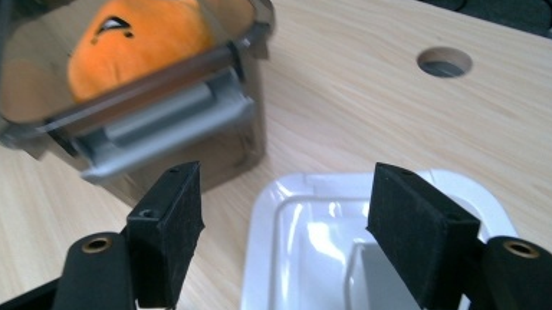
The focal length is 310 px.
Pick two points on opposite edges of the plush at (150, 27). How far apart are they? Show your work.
True span ≈ 11.7 cm
Edges: (69, 63), (197, 7)
Apparent span = √((197 - 69)² + (63 - 7)²) = 140 px
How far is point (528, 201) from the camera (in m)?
0.215
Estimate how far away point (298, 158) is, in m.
0.266
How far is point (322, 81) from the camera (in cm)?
31.9
